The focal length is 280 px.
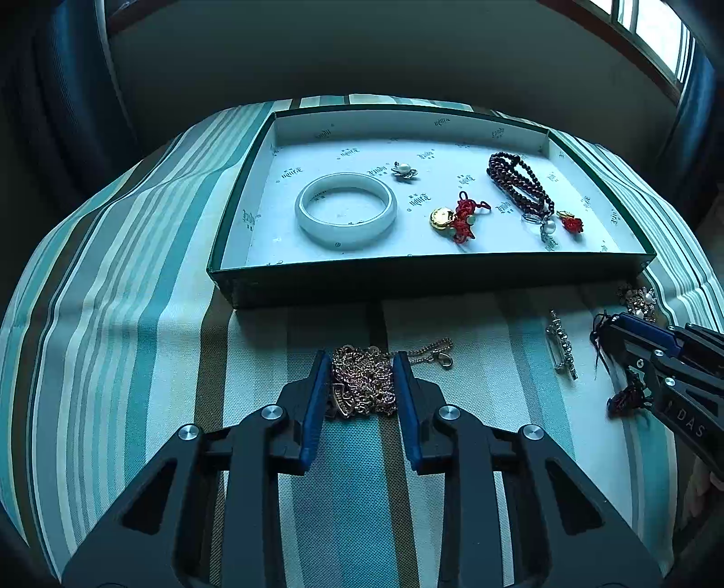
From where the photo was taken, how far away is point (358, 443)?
109mm

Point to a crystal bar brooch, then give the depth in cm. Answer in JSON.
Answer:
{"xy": [562, 346], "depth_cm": 12.5}

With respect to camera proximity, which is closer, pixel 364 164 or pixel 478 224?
pixel 478 224

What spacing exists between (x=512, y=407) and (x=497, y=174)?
19.4 cm

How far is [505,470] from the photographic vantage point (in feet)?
0.210

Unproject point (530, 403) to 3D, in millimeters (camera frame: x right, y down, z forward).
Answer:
(86, 56, 116)

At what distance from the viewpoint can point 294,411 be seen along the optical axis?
8.2cm

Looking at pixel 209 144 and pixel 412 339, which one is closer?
pixel 412 339

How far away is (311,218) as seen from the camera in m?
0.166

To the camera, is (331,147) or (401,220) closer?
(401,220)

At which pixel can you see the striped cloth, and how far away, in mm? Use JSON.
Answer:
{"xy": [136, 316], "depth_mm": 135}

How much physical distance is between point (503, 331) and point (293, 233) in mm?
142

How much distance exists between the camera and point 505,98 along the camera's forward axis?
560 millimetres

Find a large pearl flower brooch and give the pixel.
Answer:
(639, 301)

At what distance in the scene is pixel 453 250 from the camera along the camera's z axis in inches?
6.67

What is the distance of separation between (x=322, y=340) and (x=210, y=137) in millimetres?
376

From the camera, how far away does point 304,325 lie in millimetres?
140

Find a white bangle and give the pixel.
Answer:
[346, 209]

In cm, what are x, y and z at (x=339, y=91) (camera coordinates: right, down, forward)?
(-5.8, -50.5, 56.2)

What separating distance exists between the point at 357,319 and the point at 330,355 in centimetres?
2.4

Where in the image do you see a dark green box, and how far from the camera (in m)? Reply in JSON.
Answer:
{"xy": [407, 278], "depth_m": 0.132}

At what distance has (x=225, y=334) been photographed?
0.135m
